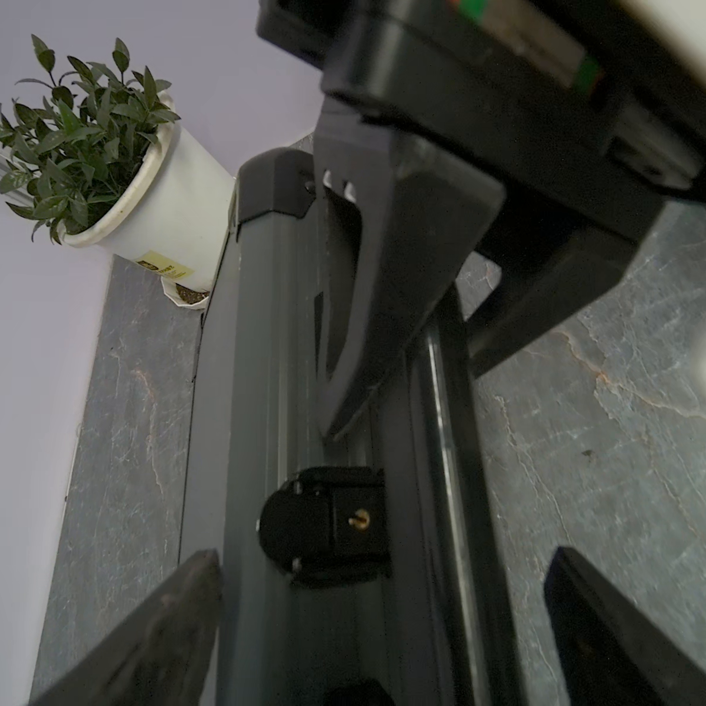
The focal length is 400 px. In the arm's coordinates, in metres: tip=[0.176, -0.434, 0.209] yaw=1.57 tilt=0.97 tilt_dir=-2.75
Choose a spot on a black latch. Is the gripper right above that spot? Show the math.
Black latch: pixel (325, 525)
Where the gripper would land: (375, 571)
Offset right in the image ≈ -0.008 m
Offset up in the image ≈ 0.010 m
Image right, in the arm's axes = (cos(yaw), sin(yaw)) = (cos(1.57), sin(1.57)) = (0.001, 1.000)
Image up, in the arm's axes = (-sin(yaw), cos(yaw)) = (-1.000, 0.001)
Move = offset right · image right + offset up · image up = -0.008 · (0.001, 1.000) + 0.010 · (-1.000, 0.001) = (-0.010, -0.008) m
Target = tip + move = (0.176, -0.434) + (-0.010, -0.008) = (0.166, -0.442) m
Length of the move = √((-0.010)² + (-0.008)²) = 0.013 m
Lined up (within 0.02 m)? 0.013 < 0.02, so yes
